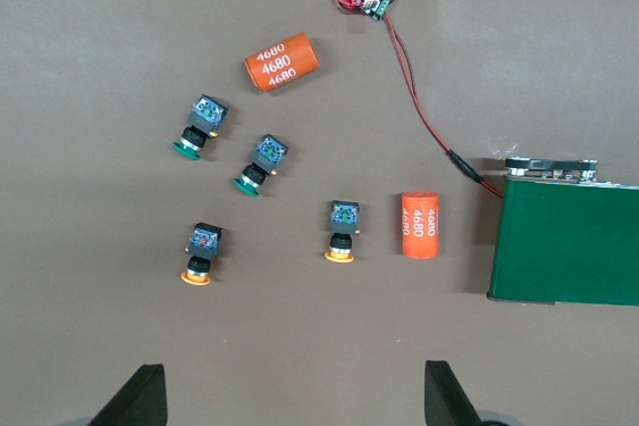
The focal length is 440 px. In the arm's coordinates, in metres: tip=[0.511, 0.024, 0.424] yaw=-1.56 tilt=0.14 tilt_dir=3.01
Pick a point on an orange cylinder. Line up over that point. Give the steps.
Orange cylinder: pixel (288, 59)
Going straight down, the gripper lands at: (324, 180)
Offset right in the picture ≈ -0.036 m
Offset up in the picture ≈ 0.151 m
Picture right, in the arm's axes = (cos(yaw), sin(yaw)) = (cos(-1.56), sin(-1.56)) = (0.011, -1.000)
Picture up, in the arm's axes = (-sin(yaw), cos(yaw)) = (1.000, 0.011)
Move = offset right * picture right + offset up * picture up = -0.036 * (0.011, -1.000) + 0.151 * (1.000, 0.011) = (0.151, 0.038) m
Target = tip + move = (0.511, 0.024) + (0.151, 0.038) = (0.662, 0.062) m
Length of the move = sqrt(0.151^2 + 0.038^2) = 0.156 m
Lined up already (within 0.02 m)? 0.156 >= 0.02, so no
